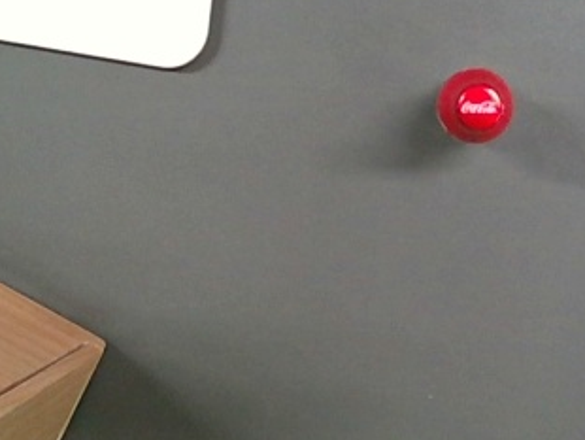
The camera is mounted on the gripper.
Question: Please tell me the depth of point (231,135) as seen from the camera. Measure in millimeters. No need to be exact. Digits only.
Answer: 615

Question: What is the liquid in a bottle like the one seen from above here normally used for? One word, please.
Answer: Drinking

Question: Need to know the nearer one: the coke bottle seen at (476,104) or point (191,31).
Answer: coke bottle seen at (476,104)

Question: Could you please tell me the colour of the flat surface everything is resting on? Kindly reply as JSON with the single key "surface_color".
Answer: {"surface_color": "grey"}

Question: What depth does the camera see point (178,142) at in millimeters? No need to be exact. Digits only.
Answer: 624

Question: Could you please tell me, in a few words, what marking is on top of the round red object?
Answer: White Coca-Cola lettering

